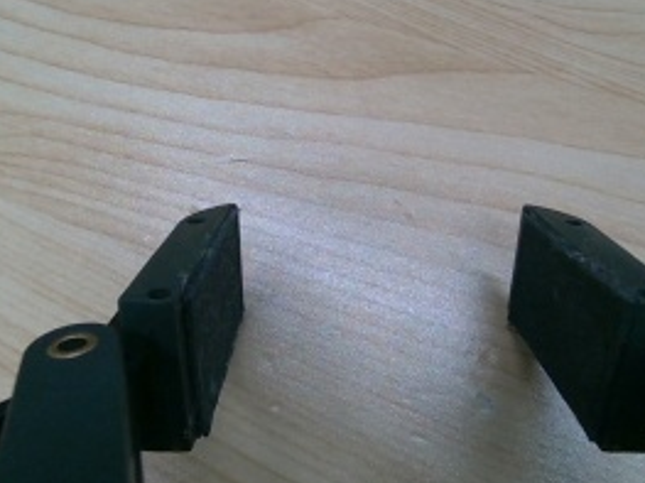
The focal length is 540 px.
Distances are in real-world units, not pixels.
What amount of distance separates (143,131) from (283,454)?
0.275 ft

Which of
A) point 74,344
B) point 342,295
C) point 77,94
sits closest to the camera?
point 74,344

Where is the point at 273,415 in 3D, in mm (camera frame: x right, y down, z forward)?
(-9, 33, 102)

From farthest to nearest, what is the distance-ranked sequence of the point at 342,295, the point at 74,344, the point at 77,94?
the point at 77,94 → the point at 342,295 → the point at 74,344

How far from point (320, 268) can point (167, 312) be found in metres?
0.053

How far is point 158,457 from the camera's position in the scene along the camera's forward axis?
0.097 m

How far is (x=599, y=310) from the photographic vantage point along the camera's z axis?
7.1 cm

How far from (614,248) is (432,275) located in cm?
4.2

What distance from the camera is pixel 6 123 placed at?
13.5cm

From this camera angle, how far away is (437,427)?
0.329 feet

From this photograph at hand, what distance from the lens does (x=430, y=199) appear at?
0.123m

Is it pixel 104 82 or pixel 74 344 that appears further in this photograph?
pixel 104 82

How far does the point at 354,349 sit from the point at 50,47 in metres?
0.117

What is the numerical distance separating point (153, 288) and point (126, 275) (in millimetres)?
50

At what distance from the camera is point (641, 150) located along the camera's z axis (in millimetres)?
128

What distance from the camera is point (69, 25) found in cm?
15.0

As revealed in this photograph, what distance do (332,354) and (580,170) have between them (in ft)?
0.243

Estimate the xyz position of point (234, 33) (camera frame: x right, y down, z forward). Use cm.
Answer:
(-2.5, -5.9, 14.8)

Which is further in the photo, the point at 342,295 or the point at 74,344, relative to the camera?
the point at 342,295

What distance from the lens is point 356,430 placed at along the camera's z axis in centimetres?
10.0

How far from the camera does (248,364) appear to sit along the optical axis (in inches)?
4.18

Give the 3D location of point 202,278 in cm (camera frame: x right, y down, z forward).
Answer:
(-1.6, 0.5, 7.4)

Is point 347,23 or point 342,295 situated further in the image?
point 347,23
